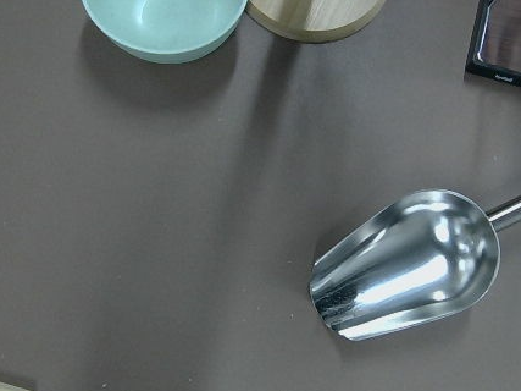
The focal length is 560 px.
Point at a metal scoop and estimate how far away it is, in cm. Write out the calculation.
Location: (421, 262)
Endpoints: (435, 189), (479, 298)
Span in pixels = sqrt((479 - 435)^2 + (298 - 189)^2) = 118 px
Real span: about 9.0 cm
Depth = focal length * real span / span in pixels = 560 * 9.0 / 118 = 42.7 cm
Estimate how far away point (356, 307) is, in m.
0.442
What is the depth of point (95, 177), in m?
0.466
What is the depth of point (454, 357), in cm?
45.5
